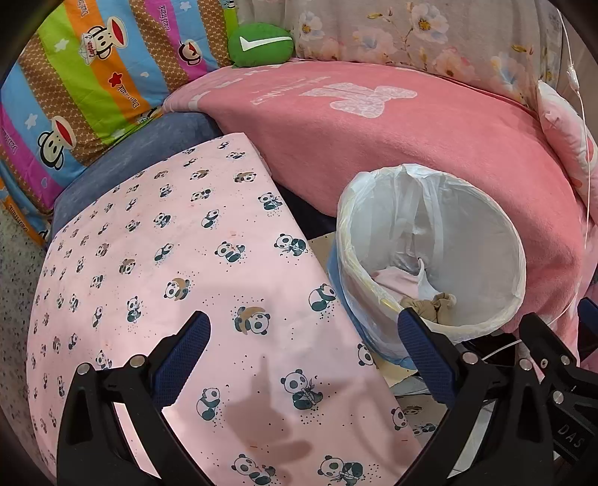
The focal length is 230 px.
estimated depth of pixel column 267, row 134: 502 millimetres.
pixel column 356, row 178 distance to camera: 276 millimetres.
camera depth of pixel column 228, row 238: 266 millimetres.
